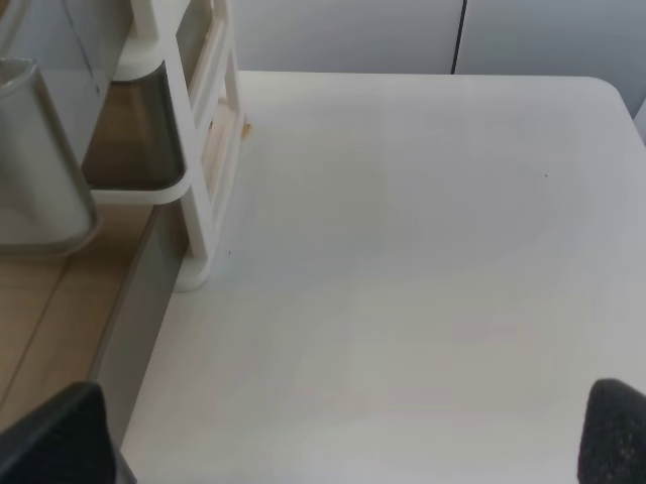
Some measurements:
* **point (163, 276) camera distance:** 407 millimetres
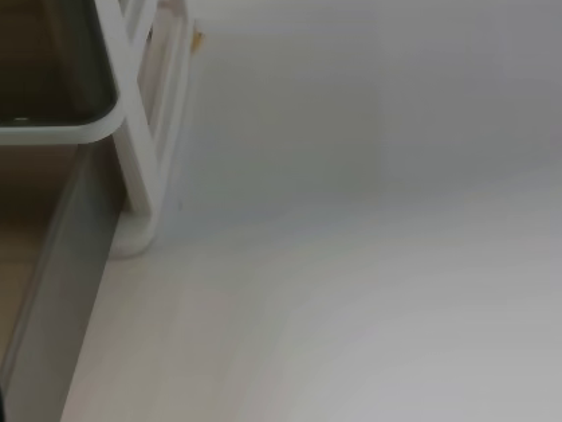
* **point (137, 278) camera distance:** 434 millimetres
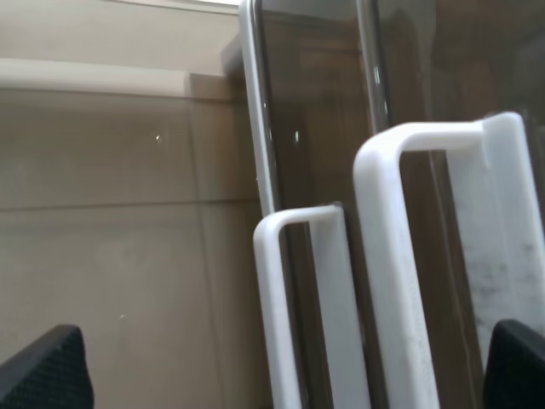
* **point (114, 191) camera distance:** 299 millimetres
